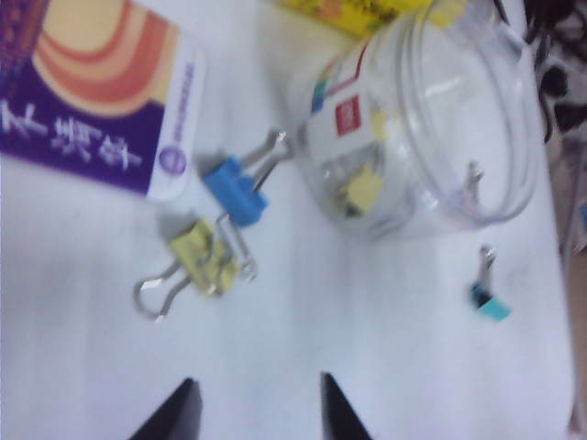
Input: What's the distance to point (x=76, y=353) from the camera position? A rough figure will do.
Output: 13 cm.
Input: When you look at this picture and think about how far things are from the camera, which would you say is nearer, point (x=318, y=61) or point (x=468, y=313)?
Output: Point (x=318, y=61).
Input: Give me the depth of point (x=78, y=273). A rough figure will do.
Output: 13 cm.
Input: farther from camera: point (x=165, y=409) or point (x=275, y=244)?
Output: Point (x=275, y=244).
